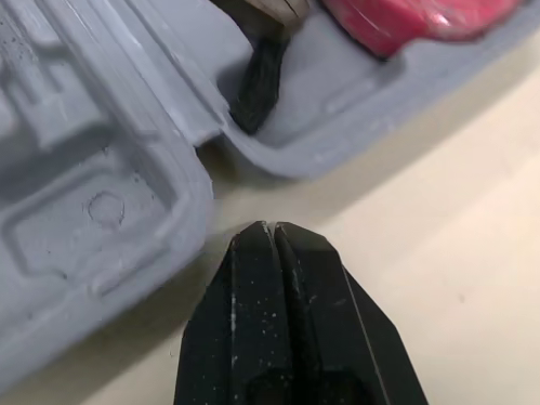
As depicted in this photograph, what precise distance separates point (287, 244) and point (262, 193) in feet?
0.074

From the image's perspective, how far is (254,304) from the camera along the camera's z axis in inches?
2.62

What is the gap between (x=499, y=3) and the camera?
11.6 centimetres

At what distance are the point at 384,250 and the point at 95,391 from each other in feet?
0.248

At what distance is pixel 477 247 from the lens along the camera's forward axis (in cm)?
11.8

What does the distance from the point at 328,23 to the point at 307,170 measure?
0.167ft

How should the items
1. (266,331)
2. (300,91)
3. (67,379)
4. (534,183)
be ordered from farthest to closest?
(534,183) → (300,91) → (67,379) → (266,331)

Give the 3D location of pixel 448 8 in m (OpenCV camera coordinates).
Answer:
(0.045, -0.049, 0.109)

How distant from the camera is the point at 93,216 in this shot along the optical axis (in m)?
0.088

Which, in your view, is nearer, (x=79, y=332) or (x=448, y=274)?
(x=79, y=332)

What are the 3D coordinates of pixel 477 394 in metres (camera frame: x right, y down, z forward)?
(0.051, 0.047, 0.106)

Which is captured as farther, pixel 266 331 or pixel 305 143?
pixel 305 143

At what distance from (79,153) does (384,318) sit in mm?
69

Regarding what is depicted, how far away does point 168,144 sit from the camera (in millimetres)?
83

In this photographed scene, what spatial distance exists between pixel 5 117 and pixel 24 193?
0.016 meters

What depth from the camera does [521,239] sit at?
0.400 ft

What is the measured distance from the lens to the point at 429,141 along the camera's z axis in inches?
4.83

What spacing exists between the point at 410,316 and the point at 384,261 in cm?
1.5

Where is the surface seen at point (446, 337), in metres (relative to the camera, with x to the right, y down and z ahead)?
(0.044, 0.034, 0.109)

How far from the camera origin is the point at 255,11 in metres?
0.102

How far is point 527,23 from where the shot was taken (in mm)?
121

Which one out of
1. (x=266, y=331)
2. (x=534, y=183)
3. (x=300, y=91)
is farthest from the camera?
(x=534, y=183)

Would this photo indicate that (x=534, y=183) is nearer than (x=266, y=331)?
No
